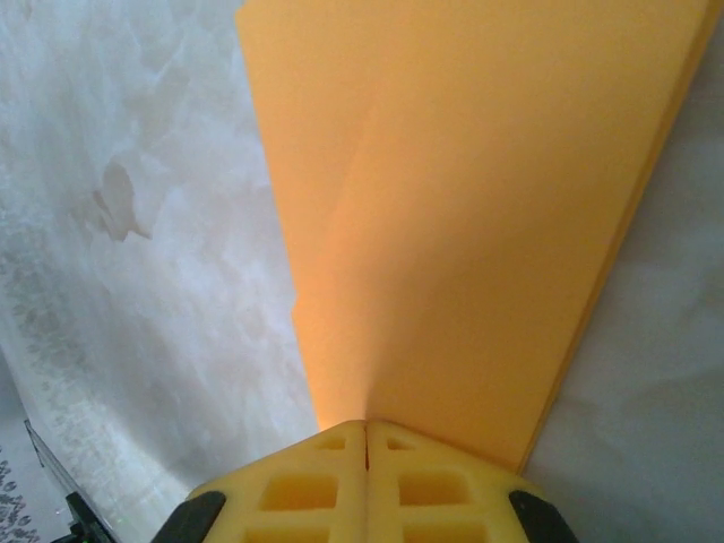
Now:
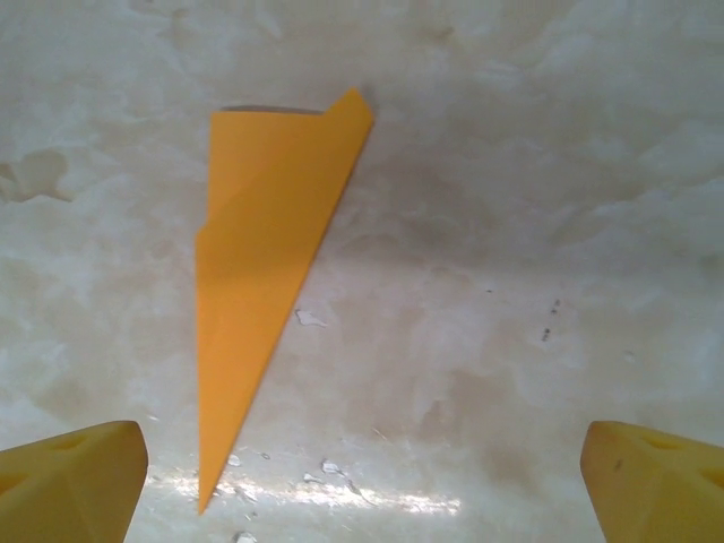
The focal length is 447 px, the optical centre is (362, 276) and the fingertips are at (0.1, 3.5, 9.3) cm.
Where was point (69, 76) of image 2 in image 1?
[85, 25]
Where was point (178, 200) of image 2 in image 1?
[246, 230]
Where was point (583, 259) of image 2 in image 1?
out of view
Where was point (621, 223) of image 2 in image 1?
out of view
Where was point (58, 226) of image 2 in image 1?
[155, 276]
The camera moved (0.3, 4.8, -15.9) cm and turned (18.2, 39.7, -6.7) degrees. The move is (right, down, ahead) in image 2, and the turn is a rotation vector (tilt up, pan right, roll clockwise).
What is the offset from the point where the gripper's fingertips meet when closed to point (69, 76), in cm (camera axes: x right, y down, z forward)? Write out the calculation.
Same point in image 1: (85, 25)
Lens distortion: small
With the camera's turn undone = (85, 25) rotated by (-18.2, -39.7, 6.7) degrees = (-582, -73)
Disparity in x = -582 − 69 = -651 px
Pixels from centre = -582 − 362 = -944 px
Depth = (focal length × move right − pixels from centre × move ahead) ÷ disparity = (447 × 0.3 − (-944) × (-15.9)) ÷ (-651) = (134.1 − 15009.6) ÷ (-651) = -14875.5 ÷ (-651) = 22.9 cm
Right of the camera ≈ -15.2 cm
Down from the camera ≈ -10.4 cm
From the fingertips = (right, down, depth) − fingertips = (-15.2, -10.4, 22.9) − (0.1, 3.5, 9.3) = (-15.3, -13.9, 13.6) cm
Between the fingers? no
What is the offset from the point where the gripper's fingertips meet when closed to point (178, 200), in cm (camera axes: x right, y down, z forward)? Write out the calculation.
Same point in image 1: (246, 230)
Lens distortion: small
With the camera's turn undone = (246, 230) rotated by (-18.2, -39.7, 6.7) degrees = (-266, 348)
Disparity in x = -266 − 178 = -444 px
Pixels from centre = -266 − 362 = -628 px
Depth = (focal length × move right − pixels from centre × move ahead) ÷ disparity = (447 × 0.3 − (-628) × (-15.9)) ÷ (-444) = (134.1 − 9985.2) ÷ (-444) = -9851.1 ÷ (-444) = 22.2 cm
Right of the camera = (x − centre x) × depth ÷ focal length = (178 − 362) × 22.2 ÷ 447 = -9.1 cm
Down from the camera = (y − centre y) × depth ÷ focal length = (200 − 276) × 22.2 ÷ 447 = -3.8 cm
From the fingertips = (right, down, depth) − fingertips = (-9.1, -3.8, 22.2) − (0.1, 3.5, 9.3) = (-9.2, -7.3, 12.9) cm
Between the fingers? no
